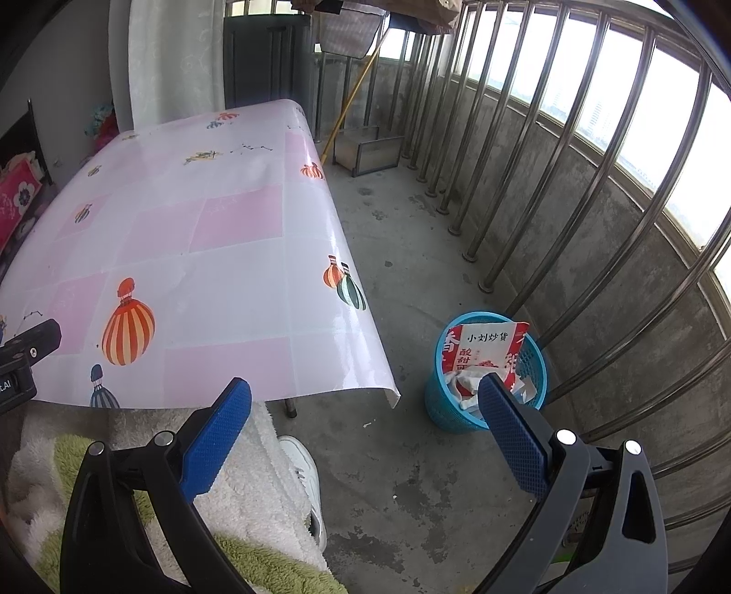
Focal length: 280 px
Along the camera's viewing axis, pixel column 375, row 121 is 1569 millimetres out.
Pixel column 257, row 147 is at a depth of 376 millimetres.
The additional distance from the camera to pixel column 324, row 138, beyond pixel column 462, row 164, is 503 millimetres.
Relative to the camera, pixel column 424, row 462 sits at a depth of 558 millimetres.
